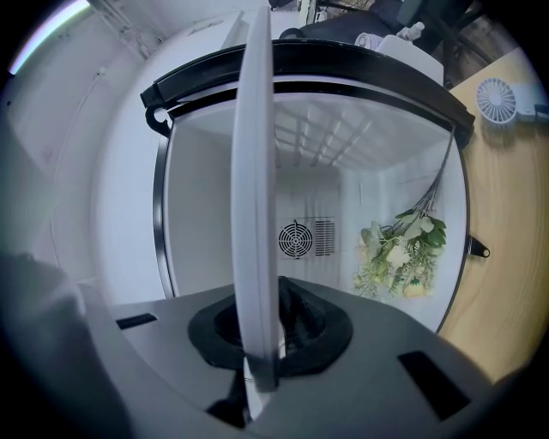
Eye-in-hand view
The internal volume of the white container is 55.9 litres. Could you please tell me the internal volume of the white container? The white container's internal volume is 55.9 litres.
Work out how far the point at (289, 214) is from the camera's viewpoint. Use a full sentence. Seen from the camera, the point at (289, 214) lies at a depth of 31.8 centimeters.
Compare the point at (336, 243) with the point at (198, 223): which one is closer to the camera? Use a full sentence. Of the point at (198, 223) and the point at (336, 243), the one nearer the lens is the point at (198, 223).
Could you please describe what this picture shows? A fisheye view from a gripper shows an open white container with a black rim, holding a bunch of pale artificial-looking flowers, beside a wooden surface with a small fan on it.
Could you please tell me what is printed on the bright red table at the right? The table is light wood-coloured, not red.
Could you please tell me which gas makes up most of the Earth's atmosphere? Nitrogen makes up most of the Earth's atmosphere.
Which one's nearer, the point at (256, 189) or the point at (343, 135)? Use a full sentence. In this photo, of the point at (256, 189) and the point at (343, 135), the one closer to the camera is the point at (256, 189).
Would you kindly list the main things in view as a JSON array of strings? ["white container with black rim", "bunch of flowers", "small handheld fan", "wooden surface", "gripper", "round black vent", "white bottle", "light tube"]
